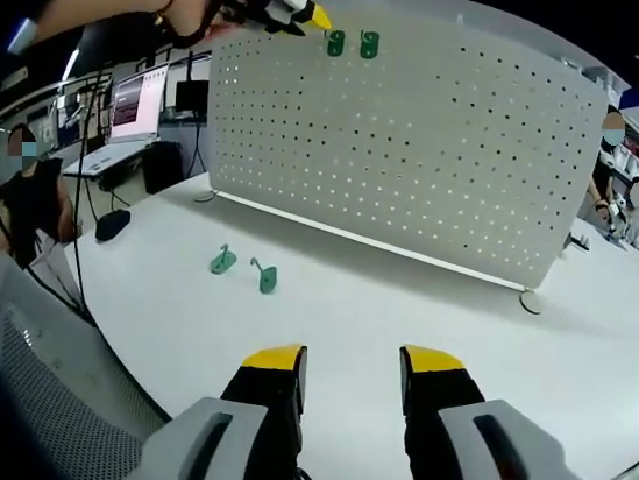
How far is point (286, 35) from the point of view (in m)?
0.300

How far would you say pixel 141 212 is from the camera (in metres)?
0.455

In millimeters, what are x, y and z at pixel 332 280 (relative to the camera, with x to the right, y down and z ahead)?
(17, 55, 335)

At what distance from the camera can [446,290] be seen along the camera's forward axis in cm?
32.1

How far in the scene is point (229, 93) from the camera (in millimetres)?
402

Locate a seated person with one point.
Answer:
[33,202]

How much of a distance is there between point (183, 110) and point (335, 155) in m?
2.804

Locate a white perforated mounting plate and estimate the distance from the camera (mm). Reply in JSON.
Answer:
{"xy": [428, 142], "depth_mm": 294}

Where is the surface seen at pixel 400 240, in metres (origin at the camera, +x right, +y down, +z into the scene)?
(0.132, 0.001, 0.385)

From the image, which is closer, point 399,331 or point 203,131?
point 399,331

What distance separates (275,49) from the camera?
0.320 metres

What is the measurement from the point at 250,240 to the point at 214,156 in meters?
0.241

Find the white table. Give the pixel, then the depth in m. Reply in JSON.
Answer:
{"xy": [405, 330], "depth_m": 0.263}

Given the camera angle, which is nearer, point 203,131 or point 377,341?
point 377,341

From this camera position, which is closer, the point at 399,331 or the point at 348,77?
the point at 399,331

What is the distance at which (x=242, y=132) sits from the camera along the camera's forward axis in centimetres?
43.0

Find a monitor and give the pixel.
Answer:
[137, 108]

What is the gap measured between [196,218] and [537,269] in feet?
2.068

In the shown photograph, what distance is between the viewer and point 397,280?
1.114 feet

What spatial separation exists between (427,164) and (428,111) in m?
0.077

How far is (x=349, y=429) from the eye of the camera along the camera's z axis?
167 mm
